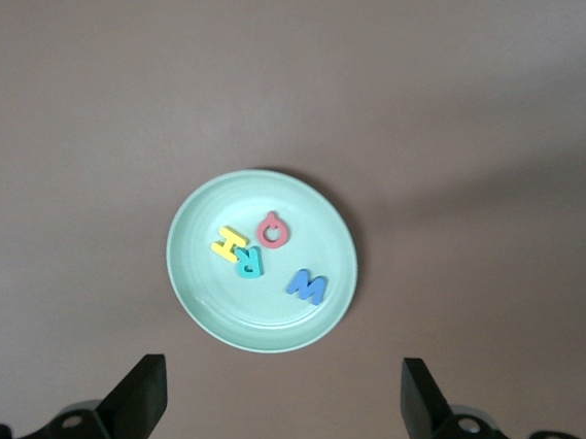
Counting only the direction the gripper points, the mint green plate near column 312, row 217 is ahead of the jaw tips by twenty-five centimetres.
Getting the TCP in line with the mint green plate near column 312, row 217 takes one centimetre right and five centimetres up.
